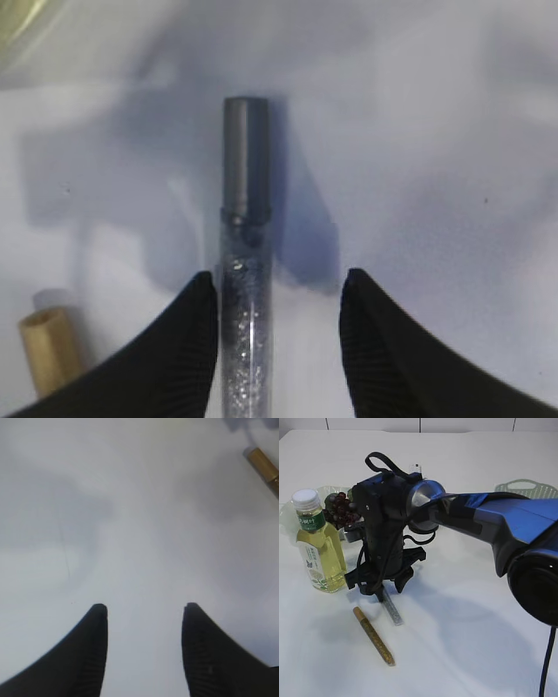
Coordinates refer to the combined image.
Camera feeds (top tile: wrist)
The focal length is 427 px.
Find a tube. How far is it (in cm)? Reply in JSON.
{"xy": [246, 219], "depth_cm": 11.1}
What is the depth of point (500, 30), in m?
0.111
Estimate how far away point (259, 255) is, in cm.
11.7
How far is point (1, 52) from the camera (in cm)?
11.2
